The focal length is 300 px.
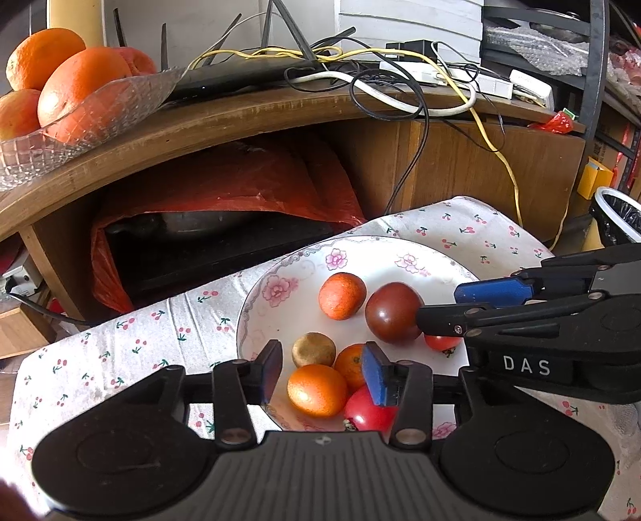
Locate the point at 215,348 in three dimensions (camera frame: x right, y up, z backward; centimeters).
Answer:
(-7.7, -5.2, -20.3)

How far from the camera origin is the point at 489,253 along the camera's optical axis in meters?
0.279

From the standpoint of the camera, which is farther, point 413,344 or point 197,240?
point 197,240

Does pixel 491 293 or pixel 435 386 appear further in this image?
pixel 491 293

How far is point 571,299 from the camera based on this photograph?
0.290 feet

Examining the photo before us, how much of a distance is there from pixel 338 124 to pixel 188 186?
0.942 feet

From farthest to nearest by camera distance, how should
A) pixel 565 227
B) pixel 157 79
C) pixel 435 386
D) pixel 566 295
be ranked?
pixel 565 227, pixel 157 79, pixel 566 295, pixel 435 386

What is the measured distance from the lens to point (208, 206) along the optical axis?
0.915 feet

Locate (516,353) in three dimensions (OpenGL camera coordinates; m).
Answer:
(0.068, -0.027, -0.086)

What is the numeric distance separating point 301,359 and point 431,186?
264 millimetres

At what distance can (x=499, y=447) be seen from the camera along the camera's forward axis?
0.048 meters

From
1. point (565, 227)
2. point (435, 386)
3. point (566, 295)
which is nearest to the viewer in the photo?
point (435, 386)

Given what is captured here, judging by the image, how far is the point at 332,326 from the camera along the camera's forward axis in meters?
0.213

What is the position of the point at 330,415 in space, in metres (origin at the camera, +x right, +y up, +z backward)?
(0.005, -0.074, -0.148)

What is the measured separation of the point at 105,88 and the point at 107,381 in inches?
8.07

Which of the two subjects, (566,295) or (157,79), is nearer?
(566,295)

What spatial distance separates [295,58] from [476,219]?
0.328m

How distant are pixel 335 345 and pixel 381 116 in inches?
7.00

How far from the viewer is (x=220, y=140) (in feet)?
0.673

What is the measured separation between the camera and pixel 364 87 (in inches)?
8.86

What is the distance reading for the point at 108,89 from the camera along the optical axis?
0.401 feet

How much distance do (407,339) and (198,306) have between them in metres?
0.162

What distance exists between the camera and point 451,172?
0.325 metres
